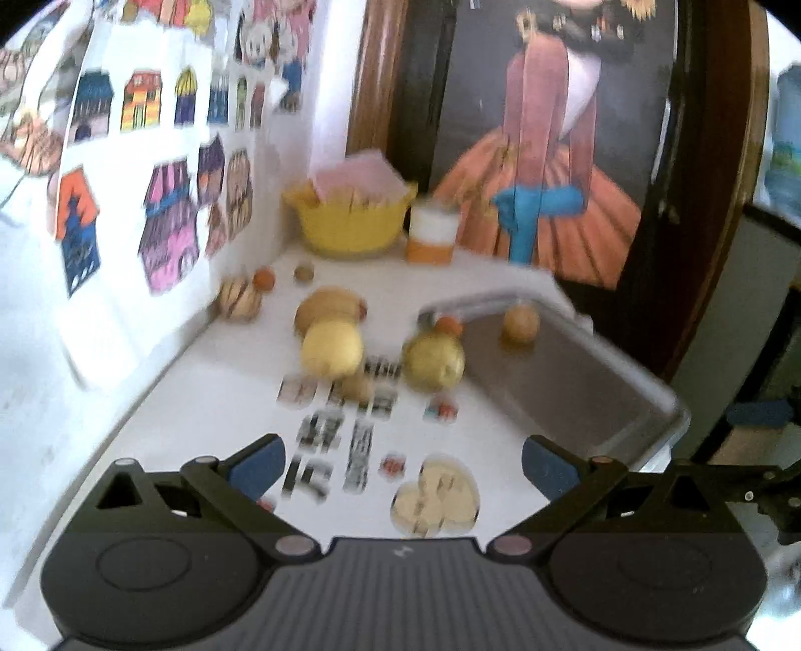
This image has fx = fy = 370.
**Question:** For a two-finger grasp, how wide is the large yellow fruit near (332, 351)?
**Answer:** 5.3 centimeters

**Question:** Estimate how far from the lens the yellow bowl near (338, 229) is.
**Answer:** 52.7 centimeters

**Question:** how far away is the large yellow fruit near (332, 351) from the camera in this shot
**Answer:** 30.5 centimeters

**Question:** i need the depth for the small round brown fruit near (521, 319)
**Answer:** 42.0 centimeters

